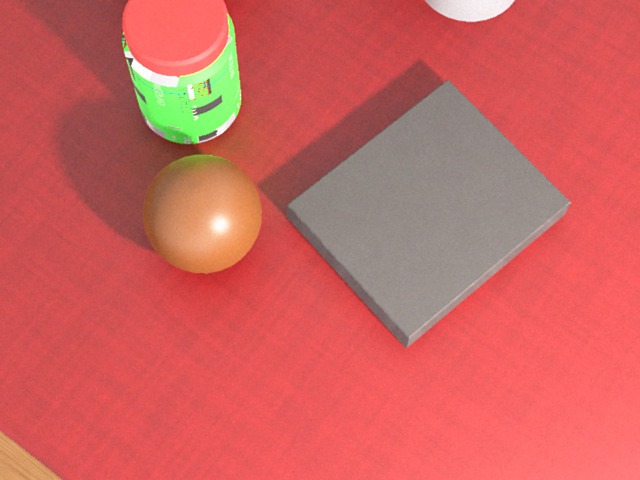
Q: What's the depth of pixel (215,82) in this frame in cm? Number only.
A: 65.5
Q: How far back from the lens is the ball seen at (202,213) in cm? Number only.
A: 63.2
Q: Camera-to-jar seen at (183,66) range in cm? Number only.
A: 62.9
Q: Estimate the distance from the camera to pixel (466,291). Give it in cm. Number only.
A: 66.7
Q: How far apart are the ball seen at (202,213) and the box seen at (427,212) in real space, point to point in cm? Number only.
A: 13.4
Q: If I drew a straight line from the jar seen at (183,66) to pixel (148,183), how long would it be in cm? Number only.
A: 10.3
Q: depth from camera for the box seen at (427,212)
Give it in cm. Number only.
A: 68.0
